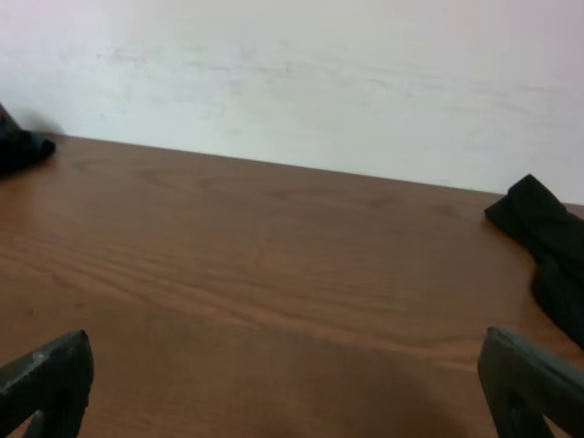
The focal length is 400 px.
the surface at x=273, y=91 further than 100 centimetres from cam
Answer: No
the surface at x=178, y=338 further than 22 centimetres from cam
Answer: Yes
the surface at x=214, y=391 further than 40 centimetres from cam
Answer: No
the surface at x=100, y=174 further than 90 centimetres from cam
Answer: No
the surface at x=212, y=205 further than 68 centimetres from cam
Answer: No
